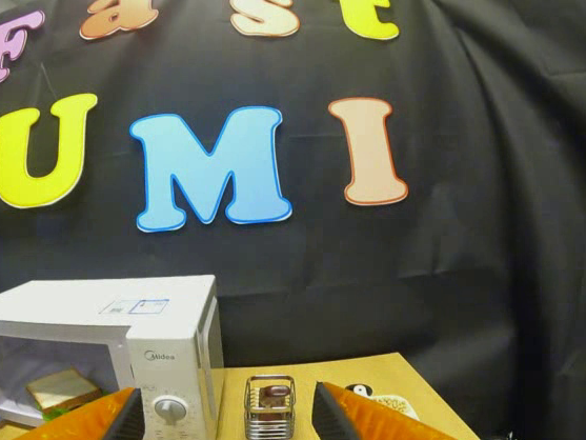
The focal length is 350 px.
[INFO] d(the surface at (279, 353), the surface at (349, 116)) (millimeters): 662
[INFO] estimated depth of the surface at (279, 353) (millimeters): 718
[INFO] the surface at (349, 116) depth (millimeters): 803
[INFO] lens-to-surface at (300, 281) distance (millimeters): 743
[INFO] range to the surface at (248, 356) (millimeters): 707
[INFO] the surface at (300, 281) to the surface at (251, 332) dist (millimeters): 169
